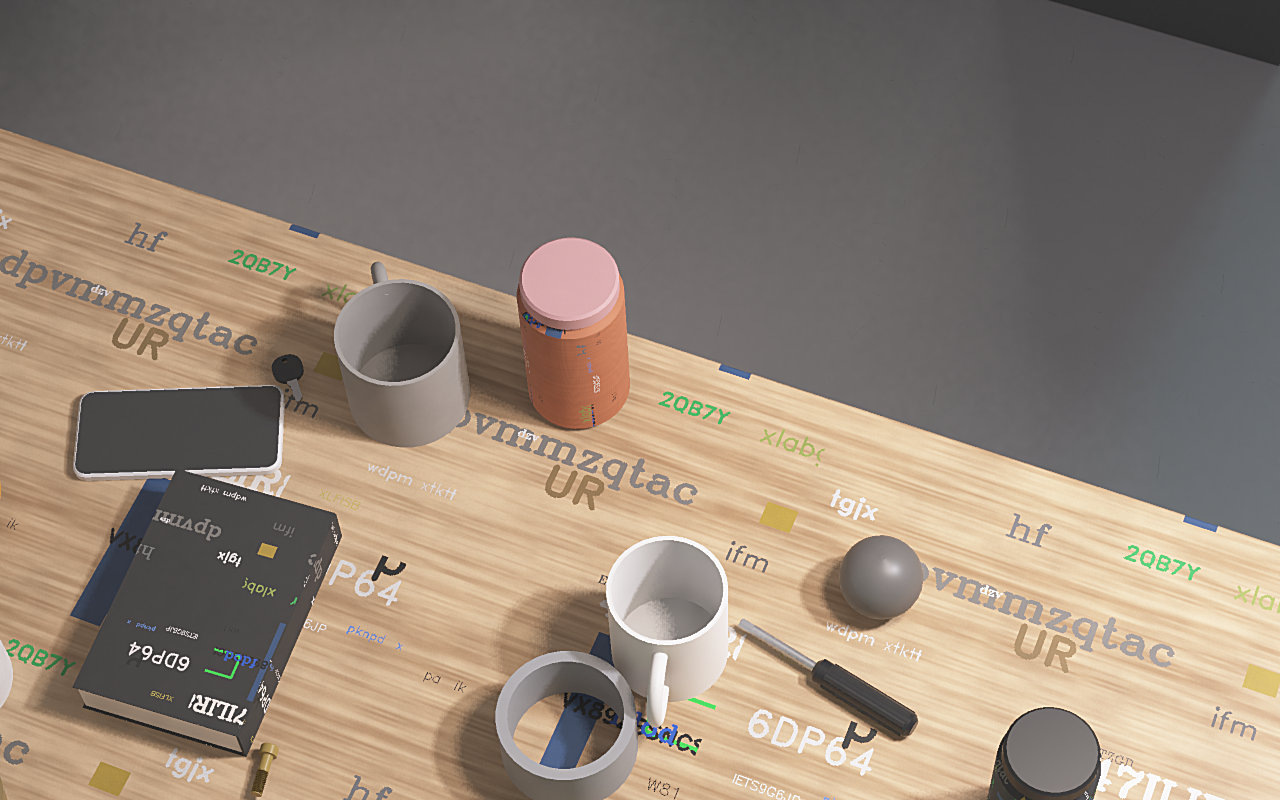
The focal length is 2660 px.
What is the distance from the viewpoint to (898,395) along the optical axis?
283.1cm

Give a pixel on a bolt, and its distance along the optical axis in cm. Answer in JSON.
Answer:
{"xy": [264, 767], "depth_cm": 174.9}

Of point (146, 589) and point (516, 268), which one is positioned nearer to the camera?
point (146, 589)

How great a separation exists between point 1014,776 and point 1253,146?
1.541 meters

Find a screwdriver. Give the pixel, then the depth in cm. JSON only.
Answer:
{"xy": [846, 686], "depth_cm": 175.8}

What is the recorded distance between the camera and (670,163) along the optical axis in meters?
2.997

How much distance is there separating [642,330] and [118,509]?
3.592ft

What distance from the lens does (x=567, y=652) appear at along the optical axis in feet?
5.719

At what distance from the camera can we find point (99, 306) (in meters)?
1.952

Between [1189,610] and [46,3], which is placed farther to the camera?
[46,3]

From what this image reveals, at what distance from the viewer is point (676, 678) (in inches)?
68.66

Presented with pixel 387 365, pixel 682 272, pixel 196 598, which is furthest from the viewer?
pixel 682 272

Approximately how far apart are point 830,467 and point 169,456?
0.466 m

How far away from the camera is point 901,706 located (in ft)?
5.747

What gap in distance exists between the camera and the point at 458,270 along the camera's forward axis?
293.1 centimetres

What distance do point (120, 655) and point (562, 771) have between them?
1.022 feet

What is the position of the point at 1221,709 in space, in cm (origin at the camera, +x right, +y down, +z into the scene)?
(38.5, 20.5, 176.0)

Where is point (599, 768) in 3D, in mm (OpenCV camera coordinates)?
(-26, 236, 1700)

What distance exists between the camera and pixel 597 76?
3064 millimetres
